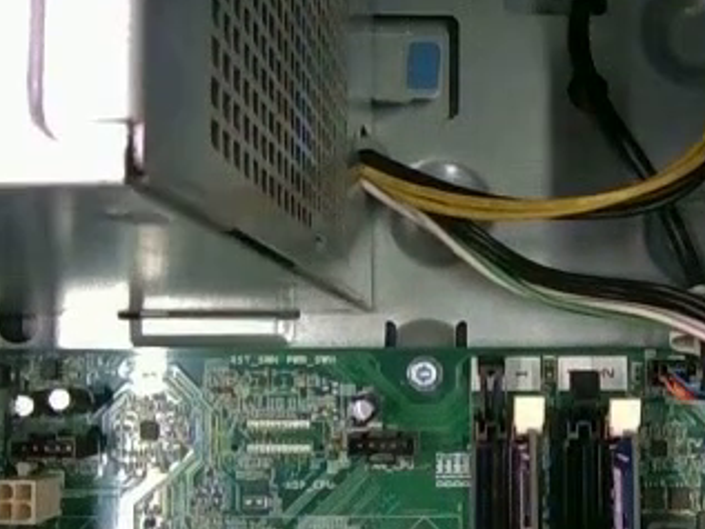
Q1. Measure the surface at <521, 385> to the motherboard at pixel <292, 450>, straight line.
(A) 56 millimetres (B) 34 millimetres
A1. A

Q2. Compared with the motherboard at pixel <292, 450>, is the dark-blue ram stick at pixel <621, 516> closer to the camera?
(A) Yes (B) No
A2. A

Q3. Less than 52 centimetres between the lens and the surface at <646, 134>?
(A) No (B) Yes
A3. B

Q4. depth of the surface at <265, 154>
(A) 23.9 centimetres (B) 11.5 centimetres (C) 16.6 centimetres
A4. B

